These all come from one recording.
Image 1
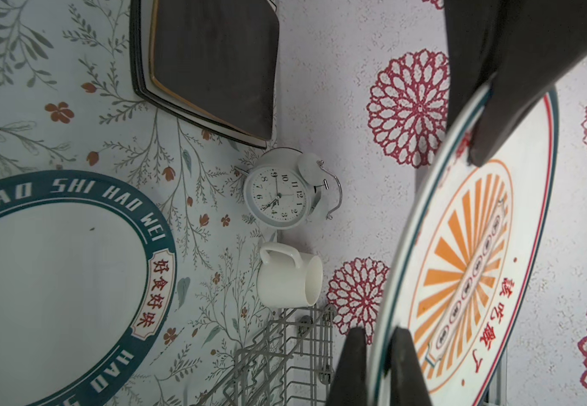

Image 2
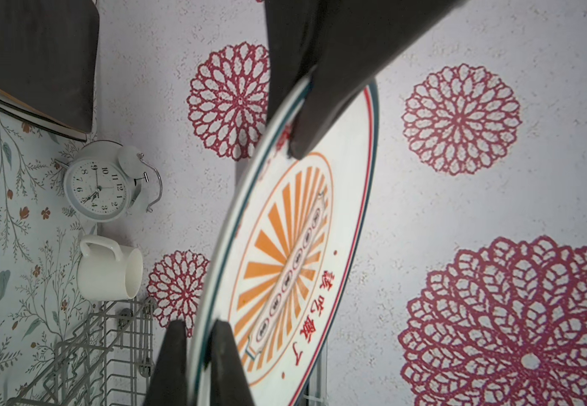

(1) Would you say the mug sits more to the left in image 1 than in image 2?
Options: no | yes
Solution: no
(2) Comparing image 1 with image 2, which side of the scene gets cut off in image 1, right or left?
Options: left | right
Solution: right
